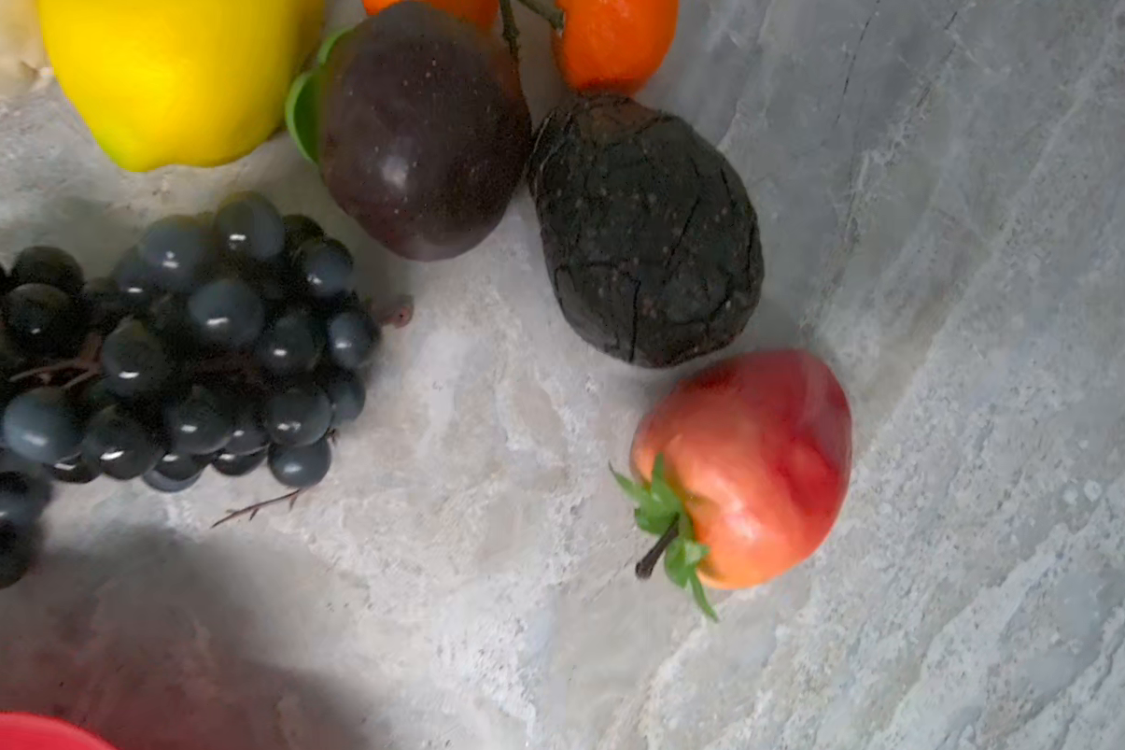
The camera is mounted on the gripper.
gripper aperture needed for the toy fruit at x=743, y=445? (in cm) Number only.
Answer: 7
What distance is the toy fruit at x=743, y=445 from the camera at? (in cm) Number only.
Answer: 17
